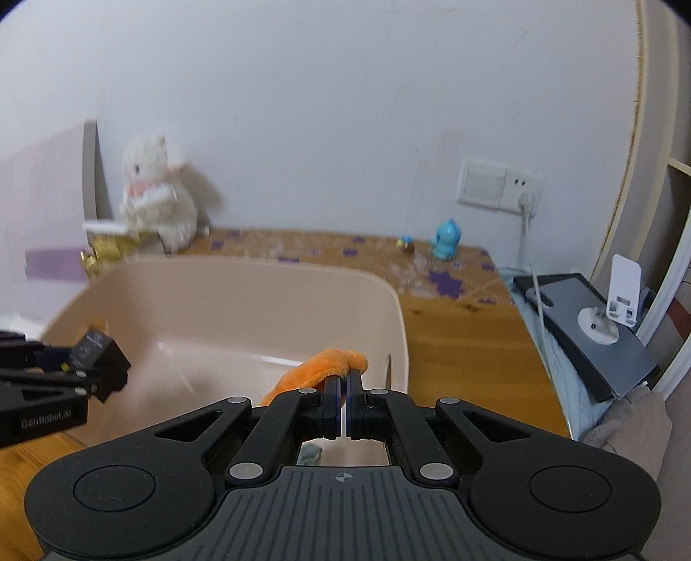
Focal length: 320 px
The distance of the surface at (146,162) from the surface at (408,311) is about fifty-one centimetres.
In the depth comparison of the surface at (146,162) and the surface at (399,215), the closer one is the surface at (146,162).
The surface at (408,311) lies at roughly forty-three centimetres from the camera.
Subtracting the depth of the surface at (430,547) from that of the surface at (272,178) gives fifty-three centimetres.
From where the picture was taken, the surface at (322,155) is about fifty-four centimetres away.
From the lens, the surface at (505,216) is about fifty-seven centimetres away.
